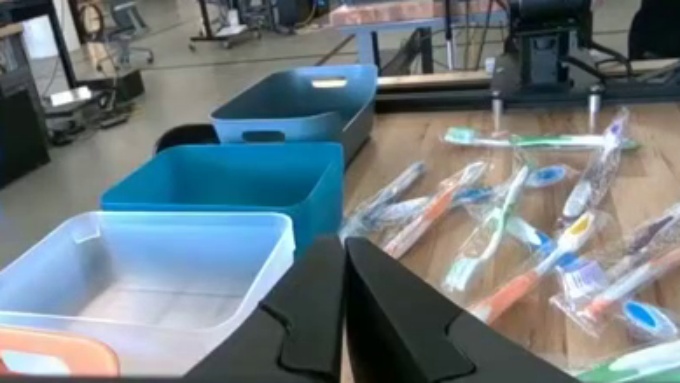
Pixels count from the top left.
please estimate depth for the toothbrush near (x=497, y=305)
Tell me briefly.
36.3 centimeters, roughly.
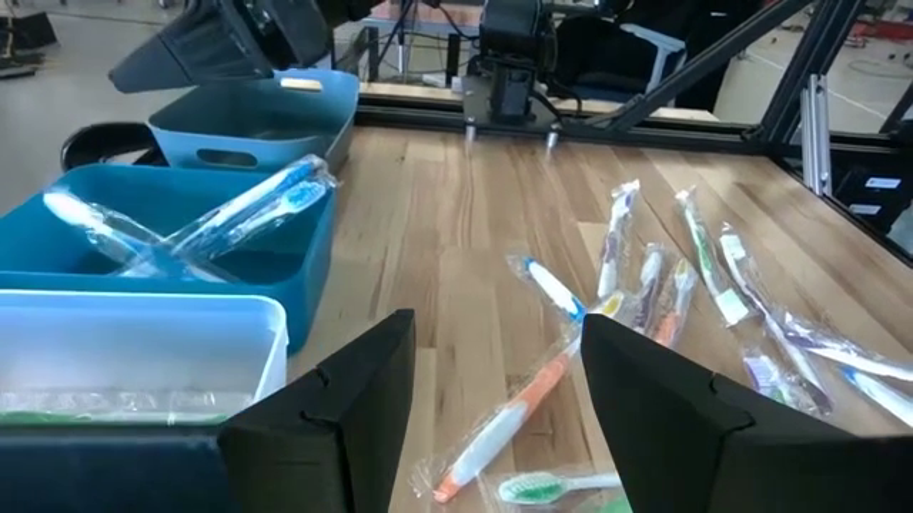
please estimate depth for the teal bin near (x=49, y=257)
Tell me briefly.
29.8 centimeters, roughly.
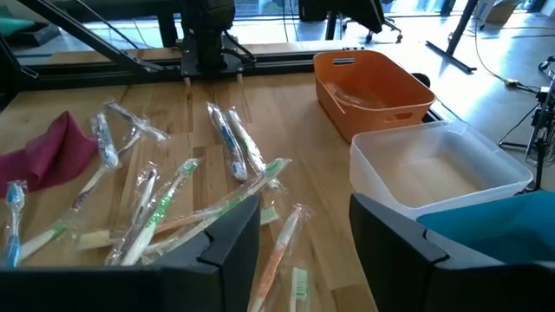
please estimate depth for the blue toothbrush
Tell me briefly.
31.0 centimeters, roughly.
